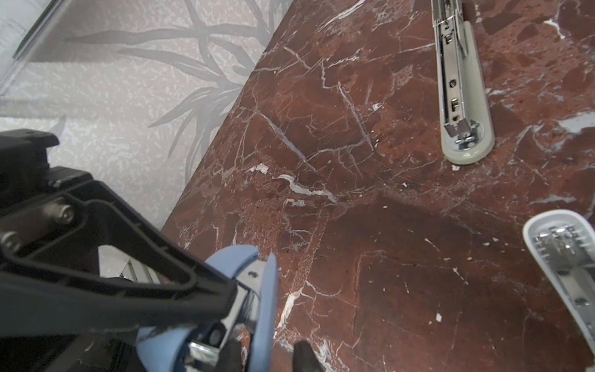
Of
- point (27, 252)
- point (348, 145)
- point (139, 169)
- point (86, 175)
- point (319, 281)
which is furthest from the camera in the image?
point (139, 169)

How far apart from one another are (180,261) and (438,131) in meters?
0.270

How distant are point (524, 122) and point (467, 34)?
0.112 m

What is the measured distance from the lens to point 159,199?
657mm

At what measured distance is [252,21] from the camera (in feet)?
2.310

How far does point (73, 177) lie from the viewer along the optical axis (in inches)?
4.40

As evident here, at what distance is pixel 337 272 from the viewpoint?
0.300 m

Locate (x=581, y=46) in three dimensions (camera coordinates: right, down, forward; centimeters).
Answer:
(21.2, -10.0, 25.7)

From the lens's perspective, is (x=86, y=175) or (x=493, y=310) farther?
(x=493, y=310)

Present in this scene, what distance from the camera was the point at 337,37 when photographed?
49.4cm

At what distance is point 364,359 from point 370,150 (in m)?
0.189

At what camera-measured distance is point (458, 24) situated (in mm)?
307

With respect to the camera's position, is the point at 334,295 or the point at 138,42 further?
the point at 138,42

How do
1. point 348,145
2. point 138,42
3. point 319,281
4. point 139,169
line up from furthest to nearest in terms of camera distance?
point 139,169
point 138,42
point 348,145
point 319,281

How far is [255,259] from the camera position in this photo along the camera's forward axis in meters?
0.125

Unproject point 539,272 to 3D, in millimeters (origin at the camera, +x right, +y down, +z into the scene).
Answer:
(148, 50, 211)

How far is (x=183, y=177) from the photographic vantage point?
67.9 centimetres

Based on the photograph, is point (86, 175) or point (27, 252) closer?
point (27, 252)

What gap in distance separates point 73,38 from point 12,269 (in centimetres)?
60.3

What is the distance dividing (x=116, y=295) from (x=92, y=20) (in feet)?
2.055

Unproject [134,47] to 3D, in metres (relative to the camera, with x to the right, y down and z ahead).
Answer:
(-0.324, -0.257, 0.565)

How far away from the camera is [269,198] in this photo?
1.374ft

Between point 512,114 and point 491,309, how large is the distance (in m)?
0.145
